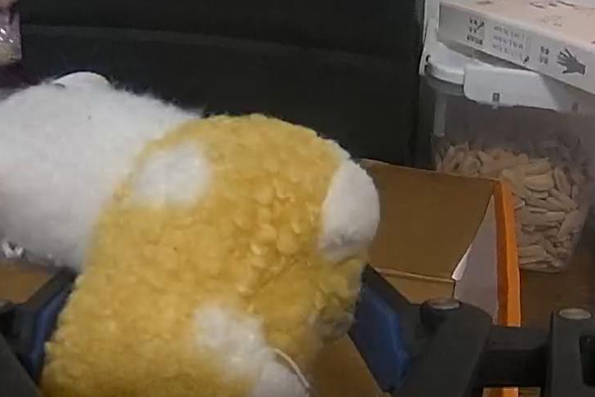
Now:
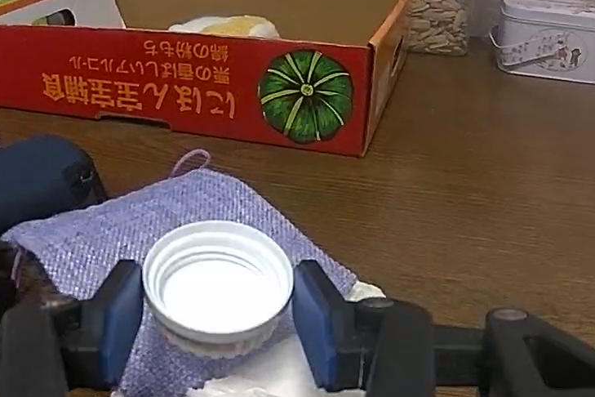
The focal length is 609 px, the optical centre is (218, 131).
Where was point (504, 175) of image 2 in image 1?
out of view
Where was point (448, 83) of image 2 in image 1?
hidden
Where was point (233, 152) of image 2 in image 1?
out of view
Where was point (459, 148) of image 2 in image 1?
out of view
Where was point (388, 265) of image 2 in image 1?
out of view
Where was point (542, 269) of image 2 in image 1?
out of view
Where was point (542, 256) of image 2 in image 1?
out of view
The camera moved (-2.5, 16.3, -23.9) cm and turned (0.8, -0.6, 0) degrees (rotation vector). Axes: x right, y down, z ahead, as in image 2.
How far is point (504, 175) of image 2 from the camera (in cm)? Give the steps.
In image 1: out of view, so can't triangulate
Estimated depth: about 33.6 cm
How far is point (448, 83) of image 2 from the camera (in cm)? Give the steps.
In image 1: hidden, so can't triangulate
Estimated depth: about 48.2 cm
